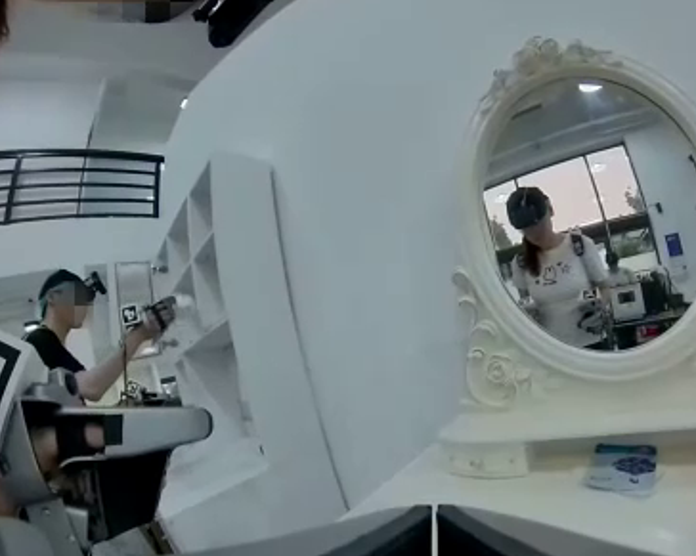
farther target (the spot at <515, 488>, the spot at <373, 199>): the spot at <373, 199>
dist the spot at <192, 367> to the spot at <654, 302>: 1795 mm
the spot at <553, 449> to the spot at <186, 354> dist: 1619 mm
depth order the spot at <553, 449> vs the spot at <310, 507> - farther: the spot at <310, 507>
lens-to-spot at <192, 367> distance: 1438 mm
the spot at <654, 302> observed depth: 336 mm
